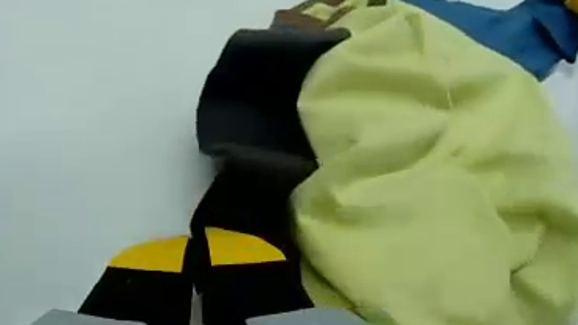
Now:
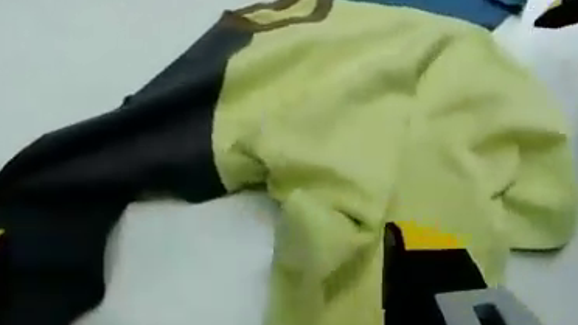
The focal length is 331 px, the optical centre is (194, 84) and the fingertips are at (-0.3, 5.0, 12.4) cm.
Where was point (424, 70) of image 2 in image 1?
[472, 110]
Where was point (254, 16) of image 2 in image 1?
[312, 12]
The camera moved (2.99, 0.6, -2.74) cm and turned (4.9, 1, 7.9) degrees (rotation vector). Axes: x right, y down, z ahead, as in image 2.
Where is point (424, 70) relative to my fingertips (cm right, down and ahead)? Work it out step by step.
Same point in image 1: (472, 110)
Lens distortion: too large to triangulate
Depth ≈ 23.5 cm
Right of the camera ≈ 20.0 cm
Down from the camera ≈ -1.2 cm
Offset = (right, down, depth) - fingertips = (20.0, -1.2, 23.5) - (-0.3, 5.0, 12.4) = (20.3, -6.2, 11.1) cm
Between the fingers? no
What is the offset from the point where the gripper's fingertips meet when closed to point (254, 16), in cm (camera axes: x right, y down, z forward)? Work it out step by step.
Same point in image 1: (312, 12)
Lens distortion: too large to triangulate
Depth ≈ 32.6 cm
Right of the camera ≈ 6.1 cm
Down from the camera ≈ -6.9 cm
Offset = (right, down, depth) - fingertips = (6.1, -6.9, 32.6) - (-0.3, 5.0, 12.4) = (6.4, -11.9, 20.2) cm
Between the fingers? no
